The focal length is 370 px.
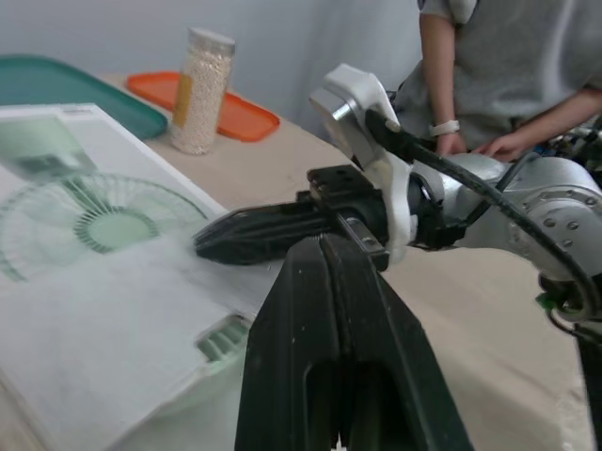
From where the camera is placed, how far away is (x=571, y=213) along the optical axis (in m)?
0.215

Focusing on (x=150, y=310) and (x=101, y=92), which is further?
(x=101, y=92)

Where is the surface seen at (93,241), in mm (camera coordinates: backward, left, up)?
(-190, 108, -9)

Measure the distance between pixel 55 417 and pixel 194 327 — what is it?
6.0cm

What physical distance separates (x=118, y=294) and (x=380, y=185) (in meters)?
0.146

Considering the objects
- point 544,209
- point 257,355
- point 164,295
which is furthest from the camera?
point 544,209

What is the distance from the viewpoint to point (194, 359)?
0.513 feet

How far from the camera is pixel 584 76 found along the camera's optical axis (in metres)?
0.848

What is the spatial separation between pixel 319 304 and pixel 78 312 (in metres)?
0.133

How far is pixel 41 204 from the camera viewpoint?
19.7cm

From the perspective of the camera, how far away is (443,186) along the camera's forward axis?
0.747 ft

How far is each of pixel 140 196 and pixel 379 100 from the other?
0.156 metres

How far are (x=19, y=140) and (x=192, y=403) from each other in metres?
0.198

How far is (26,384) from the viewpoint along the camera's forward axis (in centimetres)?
12.7

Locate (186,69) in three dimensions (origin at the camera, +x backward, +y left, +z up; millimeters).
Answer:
(-428, 134, 180)

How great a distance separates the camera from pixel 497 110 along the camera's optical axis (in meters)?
0.899

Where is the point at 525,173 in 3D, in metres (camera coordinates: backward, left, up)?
(-0.231, -0.138, 0.032)

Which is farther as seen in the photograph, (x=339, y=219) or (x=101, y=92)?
(x=101, y=92)

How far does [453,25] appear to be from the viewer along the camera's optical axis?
88.2cm

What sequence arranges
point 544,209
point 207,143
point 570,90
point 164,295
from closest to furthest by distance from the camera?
point 164,295, point 544,209, point 207,143, point 570,90

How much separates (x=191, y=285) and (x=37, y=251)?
0.072 meters

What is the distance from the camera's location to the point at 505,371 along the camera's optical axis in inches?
14.10

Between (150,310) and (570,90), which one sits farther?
(570,90)
